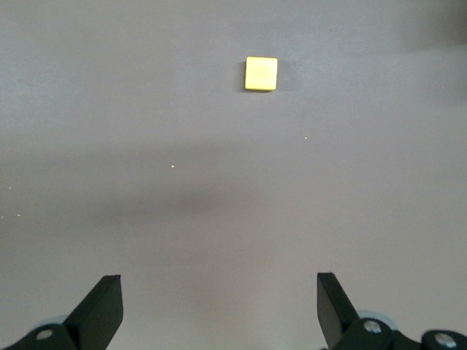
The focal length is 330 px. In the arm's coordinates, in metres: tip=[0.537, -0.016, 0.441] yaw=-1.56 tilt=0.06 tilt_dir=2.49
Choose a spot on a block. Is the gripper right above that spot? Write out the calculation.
Block: at (261, 74)
Spot straight below the gripper: (242, 152)
Offset right in the image: about 0.033 m
Offset up in the image: about 0.133 m
Image right, in the arm's axes = (cos(yaw), sin(yaw)) = (cos(-1.56), sin(-1.56)) = (0.011, -1.000)
Image up, in the arm's axes = (-sin(yaw), cos(yaw)) = (1.000, 0.011)
Move = offset right * image right + offset up * image up = 0.033 * (0.011, -1.000) + 0.133 * (1.000, 0.011) = (0.133, -0.032) m
Goal = tip + move = (0.537, -0.016) + (0.133, -0.032) = (0.670, -0.048) m
Length of the move = sqrt(0.133^2 + (-0.032)^2) = 0.137 m
Lined up (within 0.02 m)? 0.137 >= 0.02, so no
